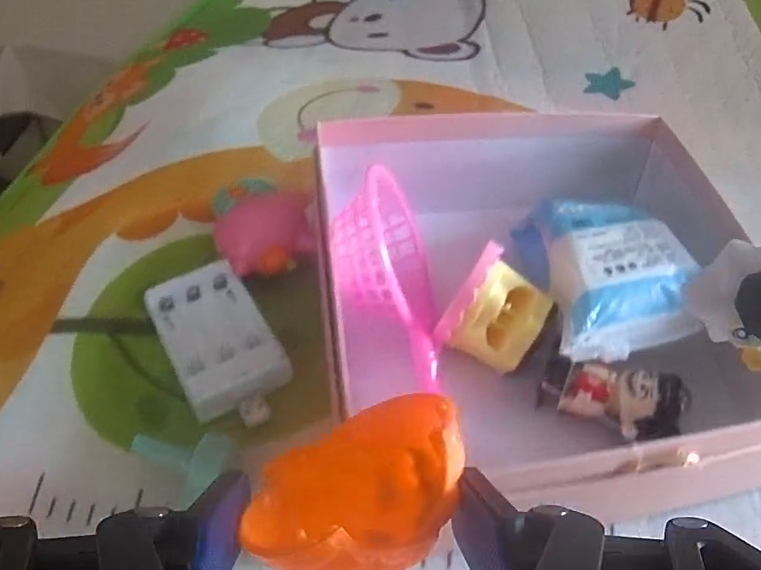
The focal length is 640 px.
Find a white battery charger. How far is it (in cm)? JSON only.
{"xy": [216, 337], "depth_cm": 29.5}
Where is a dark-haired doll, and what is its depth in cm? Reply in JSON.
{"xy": [627, 392], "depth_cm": 25.3}
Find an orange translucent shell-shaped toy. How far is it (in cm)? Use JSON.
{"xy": [362, 490], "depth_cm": 12.9}
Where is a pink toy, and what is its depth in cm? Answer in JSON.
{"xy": [259, 230], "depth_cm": 31.8}
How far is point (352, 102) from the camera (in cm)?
45.6
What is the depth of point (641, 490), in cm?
21.8
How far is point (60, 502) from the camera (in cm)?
25.5
